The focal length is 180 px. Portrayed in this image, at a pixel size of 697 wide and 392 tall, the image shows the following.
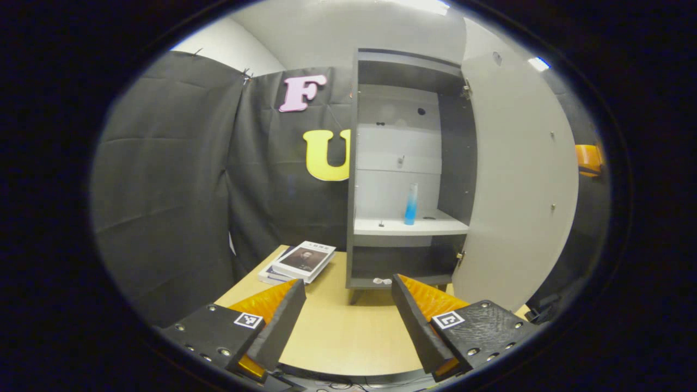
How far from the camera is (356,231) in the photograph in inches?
4.93

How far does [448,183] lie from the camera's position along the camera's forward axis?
0.551ft

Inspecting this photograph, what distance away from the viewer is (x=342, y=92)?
0.250 metres

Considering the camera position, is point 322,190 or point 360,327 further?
point 322,190

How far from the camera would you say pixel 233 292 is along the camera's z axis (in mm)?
123

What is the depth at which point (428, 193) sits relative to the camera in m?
0.191

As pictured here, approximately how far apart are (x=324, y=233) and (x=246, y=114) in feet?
0.920

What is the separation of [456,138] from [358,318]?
0.223 meters

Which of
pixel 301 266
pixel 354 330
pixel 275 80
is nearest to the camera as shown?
pixel 354 330

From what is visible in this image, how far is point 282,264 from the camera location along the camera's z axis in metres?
0.157

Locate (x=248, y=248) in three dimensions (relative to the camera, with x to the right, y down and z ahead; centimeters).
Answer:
(-17.8, 10.1, 26.3)

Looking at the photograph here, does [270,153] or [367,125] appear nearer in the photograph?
[367,125]

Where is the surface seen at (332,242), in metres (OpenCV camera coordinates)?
(-0.025, 0.080, 0.271)

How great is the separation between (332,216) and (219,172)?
20.7 centimetres

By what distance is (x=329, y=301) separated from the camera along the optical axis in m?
0.144

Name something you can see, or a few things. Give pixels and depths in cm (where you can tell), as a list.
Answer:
- cabinet (406,169): 18.8 cm
- tabletop (337,337)
- blue bottle (410,204): 13.8 cm

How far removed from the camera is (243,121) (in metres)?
0.243

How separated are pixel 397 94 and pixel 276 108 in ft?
0.669
